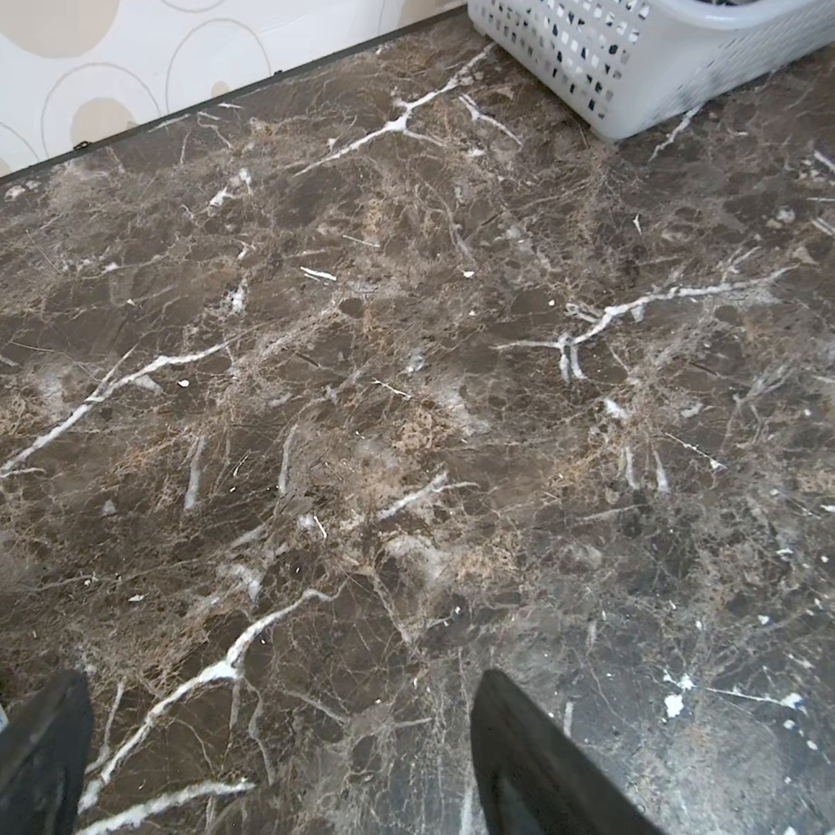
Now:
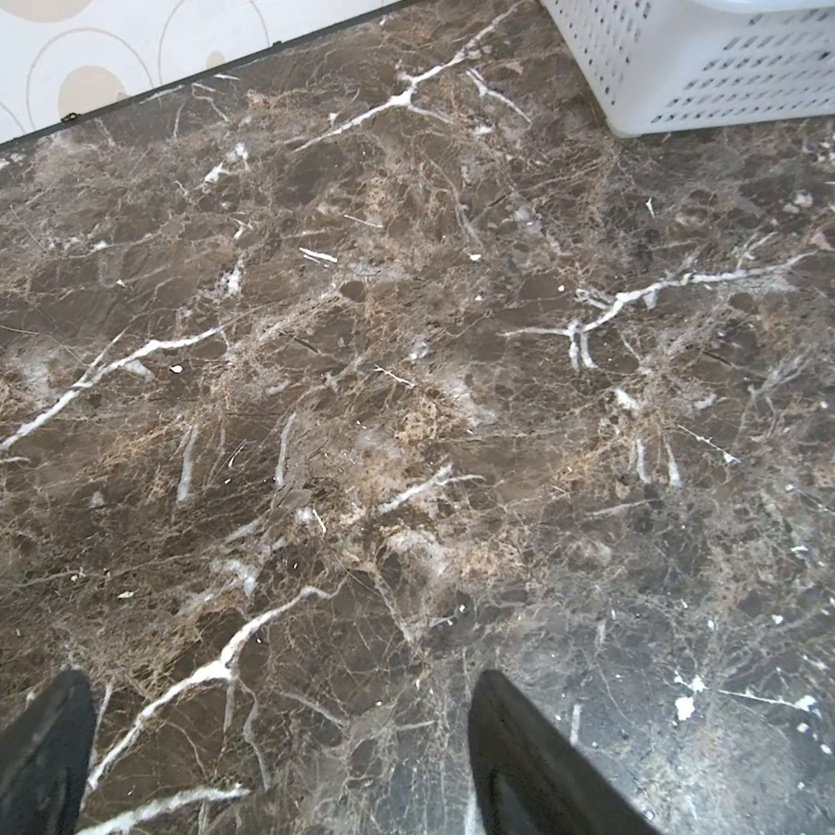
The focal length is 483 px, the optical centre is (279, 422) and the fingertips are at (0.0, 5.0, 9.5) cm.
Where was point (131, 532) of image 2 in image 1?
[141, 539]
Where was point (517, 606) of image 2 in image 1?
[510, 608]
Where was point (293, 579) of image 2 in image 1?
[296, 582]
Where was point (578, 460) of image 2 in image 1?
[569, 468]
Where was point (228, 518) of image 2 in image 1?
[234, 525]
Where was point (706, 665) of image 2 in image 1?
[695, 663]
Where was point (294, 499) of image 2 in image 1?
[296, 506]
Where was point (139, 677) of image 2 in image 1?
[149, 676]
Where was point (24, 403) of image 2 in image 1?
[39, 417]
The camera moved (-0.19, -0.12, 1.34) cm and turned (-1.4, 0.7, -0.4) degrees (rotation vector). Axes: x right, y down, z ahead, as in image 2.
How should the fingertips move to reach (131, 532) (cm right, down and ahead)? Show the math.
Same point in image 1: (141, 539)
Lens distortion: small
Without the rotation = (141, 539) rotated by (1.4, -0.7, 0.4) degrees = (135, 526)
Shift in y = 526 - 532 = -6 px, too small to triangulate
Estimated depth ~ 25.1 cm
Right of the camera ~ -7.7 cm
Down from the camera ~ 5.4 cm
Offset = (right, down, depth) - fingertips = (-7.7, 5.4, 25.1) - (0.0, 5.0, 9.5) = (-7.7, 0.4, 15.6) cm
Between the fingers? no
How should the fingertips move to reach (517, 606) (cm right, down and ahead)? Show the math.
Same point in image 1: (510, 608)
Lens distortion: small
Without the rotation = (510, 608) rotated by (1.4, -0.7, 0.4) degrees = (500, 595)
Shift in x = 500 - 517 = -17 px
Pixels from centre = 500 - 279 = 221 px
Depth = (focal length * move right - pixels from centre * move ahead) / shift = (483 * (-0.19) - 221 * 1.34) / (-17) = (-91.77 - 296.14) / (-17) = -387.91 / (-17) = 22.8 cm
Right of the camera ~ 11.2 cm
Down from the camera ~ 8.2 cm
Offset = (right, down, depth) - fingertips = (11.2, 8.2, 22.8) - (0.0, 5.0, 9.5) = (11.2, 3.2, 13.3) cm
Between the fingers? no
